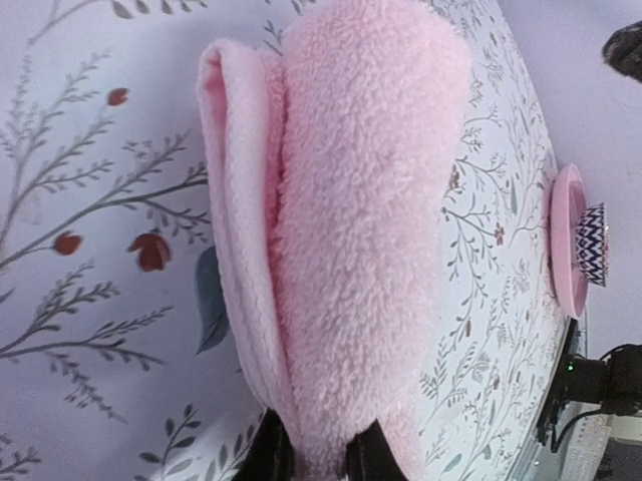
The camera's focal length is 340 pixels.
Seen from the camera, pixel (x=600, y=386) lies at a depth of 0.31 m.
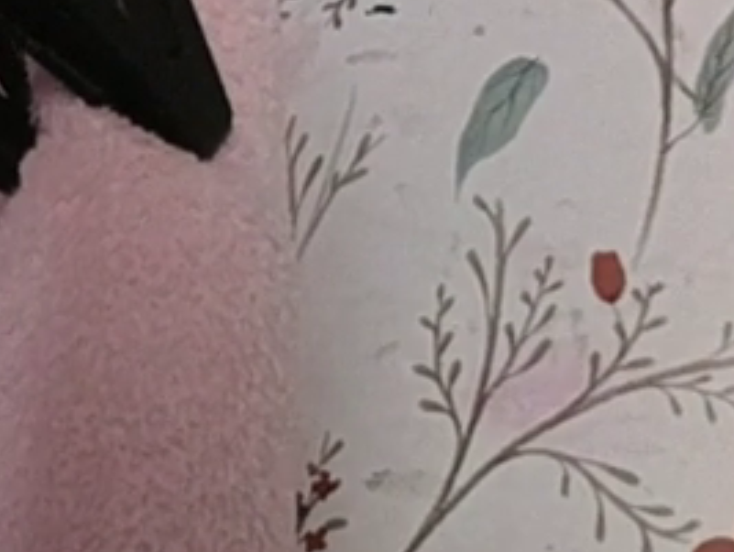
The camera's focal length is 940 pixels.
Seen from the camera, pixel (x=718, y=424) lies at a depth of 0.13 m.
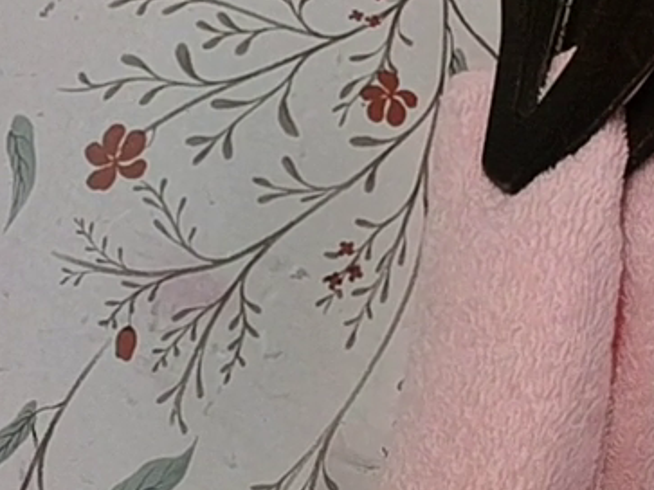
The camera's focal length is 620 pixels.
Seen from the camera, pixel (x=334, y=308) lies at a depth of 0.15 m.
